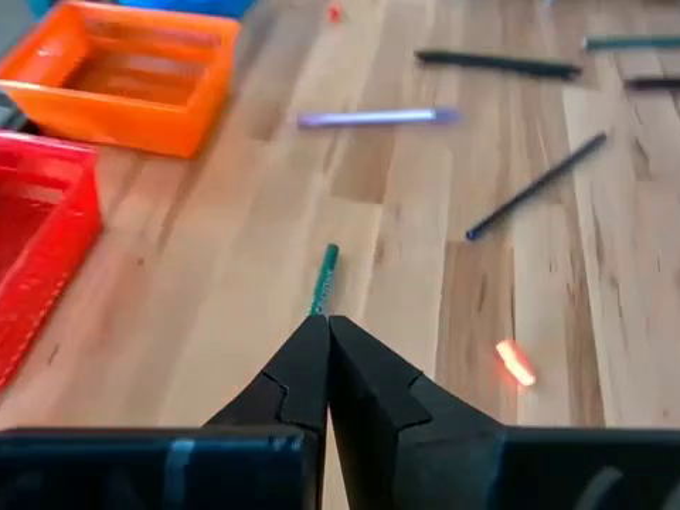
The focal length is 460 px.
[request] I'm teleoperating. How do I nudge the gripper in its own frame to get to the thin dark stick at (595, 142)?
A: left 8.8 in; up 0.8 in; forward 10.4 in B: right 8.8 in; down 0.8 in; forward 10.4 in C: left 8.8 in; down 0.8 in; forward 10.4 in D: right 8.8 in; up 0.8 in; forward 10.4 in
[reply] D: right 8.8 in; up 0.8 in; forward 10.4 in
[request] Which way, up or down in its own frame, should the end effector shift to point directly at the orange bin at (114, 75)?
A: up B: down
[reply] A: up
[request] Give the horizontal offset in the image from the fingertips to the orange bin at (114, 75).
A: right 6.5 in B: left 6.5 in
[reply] B: left 6.5 in
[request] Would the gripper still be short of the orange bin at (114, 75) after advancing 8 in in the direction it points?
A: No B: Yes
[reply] B: Yes
